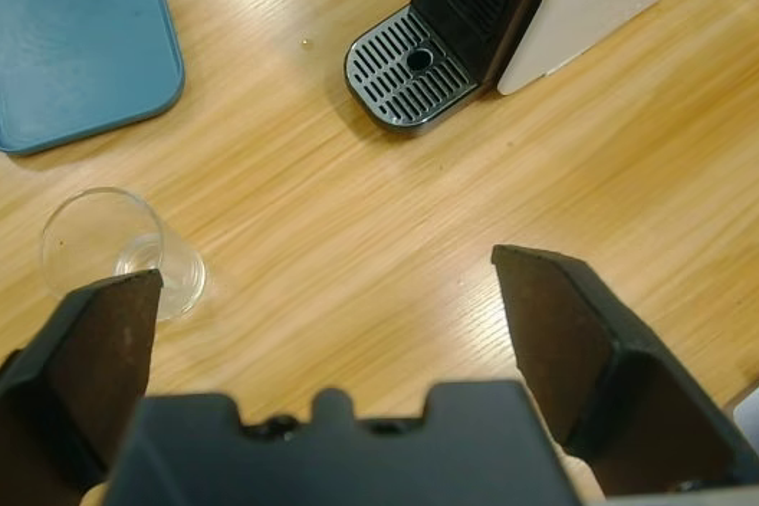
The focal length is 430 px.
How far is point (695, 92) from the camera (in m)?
0.33
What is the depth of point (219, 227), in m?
0.33
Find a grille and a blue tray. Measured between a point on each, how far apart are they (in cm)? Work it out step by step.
Grille: at (403, 97), depth ≈ 31.0 cm
Blue tray: at (75, 56), depth ≈ 35.0 cm
Offset in the image plane ≈ 26.8 cm
Depth offset = 35.0 - 31.0 = 4.0 cm
Straight-line distance = sqrt(offset in the image plane^2 + depth offset^2) = sqrt(26.8^2 + 4.0^2) = 27.1 cm
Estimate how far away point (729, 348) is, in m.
0.30
